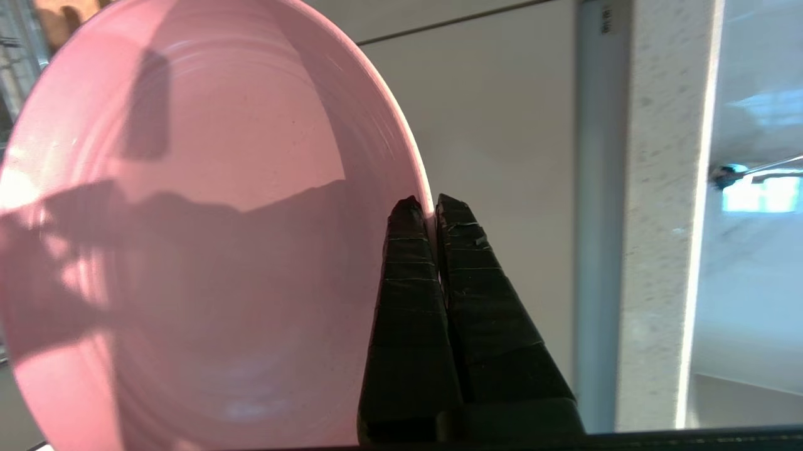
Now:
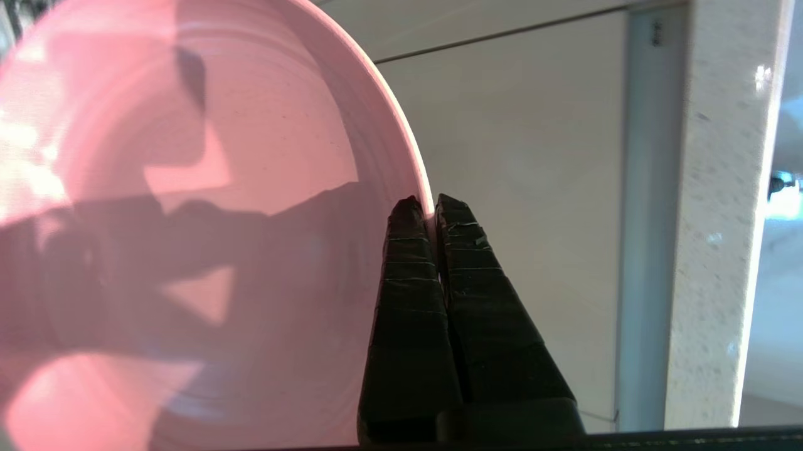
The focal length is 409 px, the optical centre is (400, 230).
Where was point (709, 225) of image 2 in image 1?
[655, 207]
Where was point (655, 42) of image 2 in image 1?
[604, 31]
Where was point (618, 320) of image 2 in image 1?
[574, 304]
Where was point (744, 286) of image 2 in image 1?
[689, 266]
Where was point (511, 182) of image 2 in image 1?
[469, 170]
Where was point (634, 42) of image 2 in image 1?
[582, 27]
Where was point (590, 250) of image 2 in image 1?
[546, 236]
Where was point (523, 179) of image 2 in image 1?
[481, 166]
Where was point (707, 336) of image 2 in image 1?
[656, 316]
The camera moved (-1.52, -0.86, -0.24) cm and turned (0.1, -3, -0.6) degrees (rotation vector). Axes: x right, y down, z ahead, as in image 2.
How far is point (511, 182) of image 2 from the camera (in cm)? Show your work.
Match in image 1: (469, 170)
Lens distortion: small
Corrected for the turn = (469, 170) rotated by (-0.1, 3, 0.6) degrees = (492, 171)
Parallax in x = 492 − 511 = -19 px
Pixels from centre = 492 − 400 = 92 px
Depth = (focal length × move right − pixels from centre × move ahead) / parallax = (409 × (-1.52) − 92 × (-0.24)) / (-19) = (-621.68 − (-22.08)) / (-19) = -599.6 / (-19) = 31.6 cm
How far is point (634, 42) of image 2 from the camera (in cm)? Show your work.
Match in image 1: (582, 27)
Lens distortion: small
Corrected for the turn = (582, 27) rotated by (-0.1, 3, 0.6) degrees = (610, 25)
Parallax in x = 610 − 634 = -24 px
Pixels from centre = 610 − 400 = 210 px
Depth = (focal length × move right − pixels from centre × move ahead) / parallax = (409 × (-1.52) − 210 × (-0.24)) / (-24) = (-621.68 − (-50.4)) / (-24) = -571.28 / (-24) = 23.8 cm
